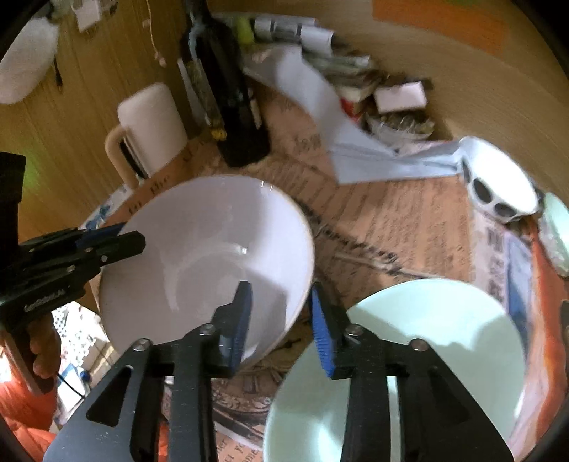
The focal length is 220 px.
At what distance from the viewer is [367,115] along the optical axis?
10.27 inches

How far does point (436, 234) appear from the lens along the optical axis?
0.180 m

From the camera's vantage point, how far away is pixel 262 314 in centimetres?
14.4

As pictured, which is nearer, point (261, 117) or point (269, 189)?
point (269, 189)

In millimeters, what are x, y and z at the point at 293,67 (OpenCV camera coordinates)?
(20, -212, 216)

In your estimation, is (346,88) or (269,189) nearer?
(269,189)

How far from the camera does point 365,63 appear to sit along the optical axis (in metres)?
0.196

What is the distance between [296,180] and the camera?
248 millimetres

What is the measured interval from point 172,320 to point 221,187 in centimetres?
11.4

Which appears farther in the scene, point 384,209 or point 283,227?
point 384,209

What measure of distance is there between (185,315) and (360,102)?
0.320 meters

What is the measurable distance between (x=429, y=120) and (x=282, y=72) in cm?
21.9

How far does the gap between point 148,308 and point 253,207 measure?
4.56 inches

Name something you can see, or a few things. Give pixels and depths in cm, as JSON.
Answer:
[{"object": "white bowl", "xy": [206, 263], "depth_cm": 17.8}]

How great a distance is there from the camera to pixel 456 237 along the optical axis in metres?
0.172

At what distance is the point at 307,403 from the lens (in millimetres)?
94

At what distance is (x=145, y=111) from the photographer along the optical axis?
206 mm

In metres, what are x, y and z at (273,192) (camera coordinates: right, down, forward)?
(-0.003, -0.030, 0.148)
